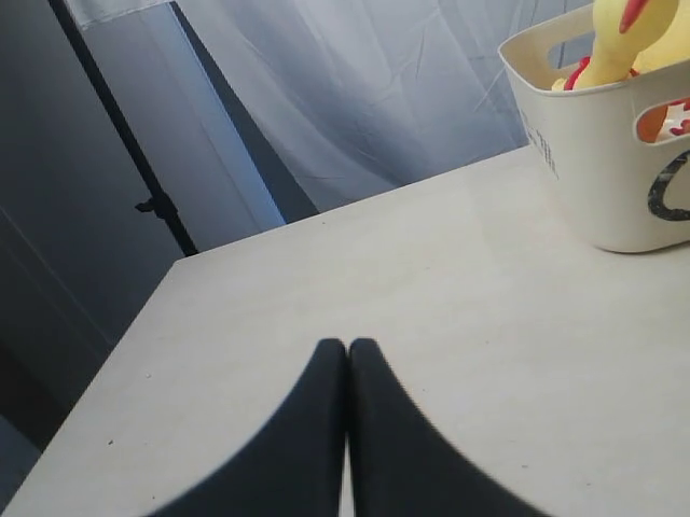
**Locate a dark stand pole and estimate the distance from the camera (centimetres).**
x=163, y=205, 85.2 cm

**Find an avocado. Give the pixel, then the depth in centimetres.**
no avocado in this image

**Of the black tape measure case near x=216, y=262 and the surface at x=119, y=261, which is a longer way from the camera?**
not in view

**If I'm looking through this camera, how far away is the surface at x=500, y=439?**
32.0 cm

